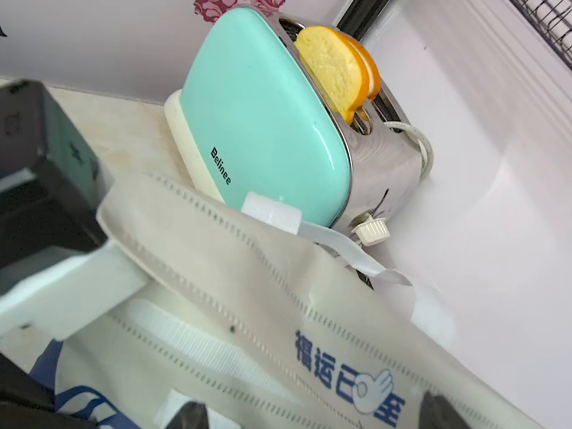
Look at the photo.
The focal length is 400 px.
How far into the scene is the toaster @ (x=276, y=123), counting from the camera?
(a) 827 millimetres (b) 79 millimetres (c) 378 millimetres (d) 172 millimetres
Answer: (c) 378 millimetres
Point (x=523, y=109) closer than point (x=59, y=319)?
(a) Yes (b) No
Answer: (b) No
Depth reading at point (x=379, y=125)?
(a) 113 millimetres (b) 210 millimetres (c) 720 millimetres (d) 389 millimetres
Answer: (d) 389 millimetres
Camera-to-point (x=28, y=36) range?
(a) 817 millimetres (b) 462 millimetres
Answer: (b) 462 millimetres
